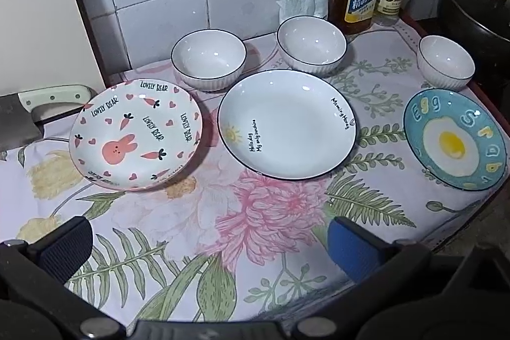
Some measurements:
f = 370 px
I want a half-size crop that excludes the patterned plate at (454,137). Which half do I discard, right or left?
right
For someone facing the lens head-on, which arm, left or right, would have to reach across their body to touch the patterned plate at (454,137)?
right
